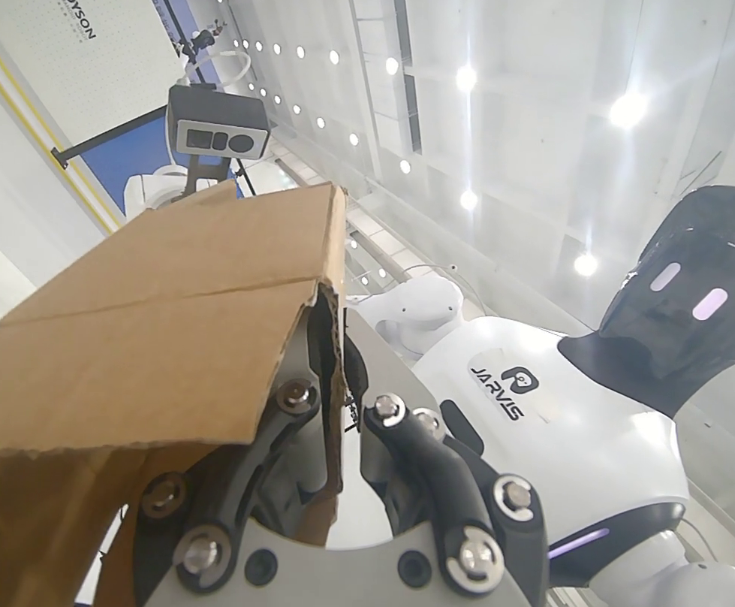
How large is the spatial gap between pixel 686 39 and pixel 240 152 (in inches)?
165.11

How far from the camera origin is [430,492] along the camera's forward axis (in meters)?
0.069

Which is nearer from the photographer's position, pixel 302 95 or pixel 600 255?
pixel 600 255

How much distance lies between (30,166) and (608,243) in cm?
513.4

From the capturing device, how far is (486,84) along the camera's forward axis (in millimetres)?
4203

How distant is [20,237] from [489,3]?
454.6 cm

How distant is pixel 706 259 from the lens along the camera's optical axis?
0.376 metres

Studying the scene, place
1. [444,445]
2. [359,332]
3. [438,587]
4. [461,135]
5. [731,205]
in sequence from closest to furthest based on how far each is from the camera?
[438,587]
[444,445]
[359,332]
[731,205]
[461,135]

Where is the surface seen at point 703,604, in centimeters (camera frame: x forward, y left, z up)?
(26.3, -27.1, -23.9)

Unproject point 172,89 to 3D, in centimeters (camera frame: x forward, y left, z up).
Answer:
(22.2, 12.6, 13.9)

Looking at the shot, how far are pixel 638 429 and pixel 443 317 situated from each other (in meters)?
0.274

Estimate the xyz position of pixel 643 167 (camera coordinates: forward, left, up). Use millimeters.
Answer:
(3520, -2642, 1307)

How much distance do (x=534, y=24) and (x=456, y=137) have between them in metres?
1.530

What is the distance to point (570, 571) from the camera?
0.325 m

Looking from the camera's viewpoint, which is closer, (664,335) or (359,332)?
(359,332)

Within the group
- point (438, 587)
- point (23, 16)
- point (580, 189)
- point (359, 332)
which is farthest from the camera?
point (580, 189)

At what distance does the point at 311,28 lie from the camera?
225.24 inches

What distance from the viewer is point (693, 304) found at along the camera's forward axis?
15.14 inches

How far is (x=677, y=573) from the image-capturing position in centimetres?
29.1

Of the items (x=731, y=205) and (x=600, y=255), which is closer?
(x=731, y=205)

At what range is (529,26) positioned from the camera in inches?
139.90

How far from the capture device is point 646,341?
0.423m

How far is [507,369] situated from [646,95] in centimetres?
417.0
